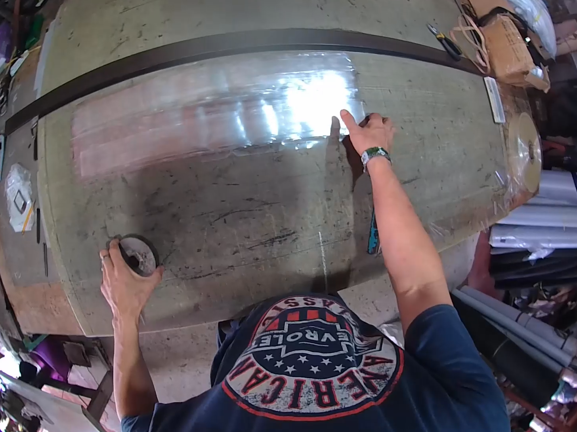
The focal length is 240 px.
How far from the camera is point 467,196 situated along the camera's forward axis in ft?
2.03

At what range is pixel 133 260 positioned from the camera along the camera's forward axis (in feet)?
1.32

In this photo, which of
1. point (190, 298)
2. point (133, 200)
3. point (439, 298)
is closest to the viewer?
point (439, 298)

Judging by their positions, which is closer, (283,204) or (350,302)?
(283,204)

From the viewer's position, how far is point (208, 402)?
0.21 m

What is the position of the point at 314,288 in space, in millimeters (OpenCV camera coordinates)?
(57, 162, 522)

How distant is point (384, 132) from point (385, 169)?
3.80 inches

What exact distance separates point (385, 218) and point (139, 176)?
45.8cm

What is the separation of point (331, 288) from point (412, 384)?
34.8 centimetres

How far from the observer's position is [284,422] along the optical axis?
15.9 cm

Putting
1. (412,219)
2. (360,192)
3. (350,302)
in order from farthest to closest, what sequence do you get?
(350,302) > (360,192) > (412,219)

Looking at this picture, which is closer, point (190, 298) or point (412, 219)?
point (412, 219)

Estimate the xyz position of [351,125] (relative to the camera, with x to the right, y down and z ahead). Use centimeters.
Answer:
(12.2, -17.4, 43.9)

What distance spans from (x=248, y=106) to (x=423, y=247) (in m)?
0.41

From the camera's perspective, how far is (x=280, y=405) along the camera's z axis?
17.9 cm

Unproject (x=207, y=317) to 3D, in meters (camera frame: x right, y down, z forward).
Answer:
(-0.173, 0.219, 0.472)

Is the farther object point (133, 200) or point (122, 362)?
point (133, 200)

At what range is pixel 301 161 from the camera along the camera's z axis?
1.590 ft

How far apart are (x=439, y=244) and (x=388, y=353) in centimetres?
47.4

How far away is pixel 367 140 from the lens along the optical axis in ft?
1.34

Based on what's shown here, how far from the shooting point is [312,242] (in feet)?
1.68

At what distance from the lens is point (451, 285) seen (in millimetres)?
1650

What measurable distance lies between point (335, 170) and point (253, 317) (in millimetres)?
339
